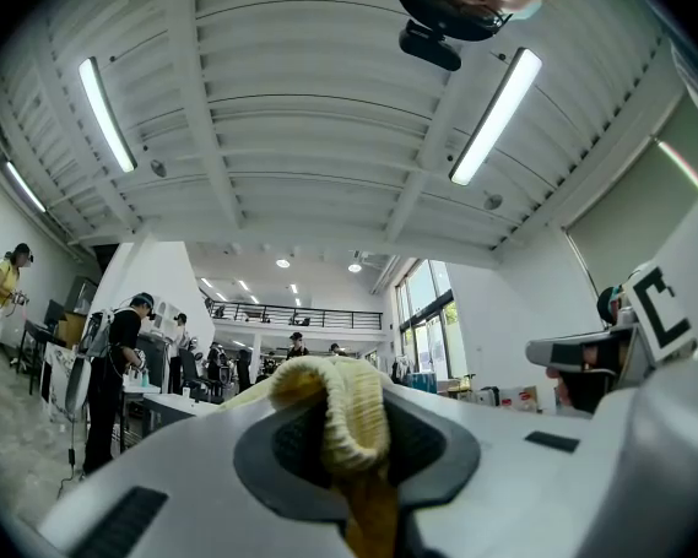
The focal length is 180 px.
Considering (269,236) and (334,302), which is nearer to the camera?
(269,236)

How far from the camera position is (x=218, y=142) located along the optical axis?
1358 millimetres

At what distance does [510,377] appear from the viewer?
2118 mm

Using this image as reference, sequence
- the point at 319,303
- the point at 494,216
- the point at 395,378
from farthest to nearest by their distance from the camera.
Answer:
1. the point at 319,303
2. the point at 395,378
3. the point at 494,216

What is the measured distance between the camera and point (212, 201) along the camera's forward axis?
75.99 inches

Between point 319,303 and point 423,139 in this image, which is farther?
point 319,303

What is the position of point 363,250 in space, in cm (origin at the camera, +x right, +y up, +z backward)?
(19.7, 38.2, -248.2)

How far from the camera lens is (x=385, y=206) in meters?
2.132

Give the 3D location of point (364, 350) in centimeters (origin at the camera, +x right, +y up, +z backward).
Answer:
(72.0, -323.2, -801.1)

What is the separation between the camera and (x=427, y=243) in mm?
2517

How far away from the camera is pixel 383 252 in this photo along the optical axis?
2491 millimetres

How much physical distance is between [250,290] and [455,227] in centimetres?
725.4

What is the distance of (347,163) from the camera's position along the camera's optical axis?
65.90 inches

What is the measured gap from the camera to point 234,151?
4.343 feet

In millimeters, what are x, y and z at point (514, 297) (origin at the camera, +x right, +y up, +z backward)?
(2607, -252, -2325)

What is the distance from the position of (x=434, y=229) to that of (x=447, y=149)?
1169mm

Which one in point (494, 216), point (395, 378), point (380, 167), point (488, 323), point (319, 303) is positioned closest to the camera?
point (380, 167)

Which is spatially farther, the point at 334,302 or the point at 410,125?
the point at 334,302

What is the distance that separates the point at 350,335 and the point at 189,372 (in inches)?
230.20

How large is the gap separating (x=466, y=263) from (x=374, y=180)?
6.398 feet

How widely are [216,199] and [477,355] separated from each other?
15.825ft

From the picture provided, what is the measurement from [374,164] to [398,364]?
6087 millimetres

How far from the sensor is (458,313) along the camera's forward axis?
11.987 ft
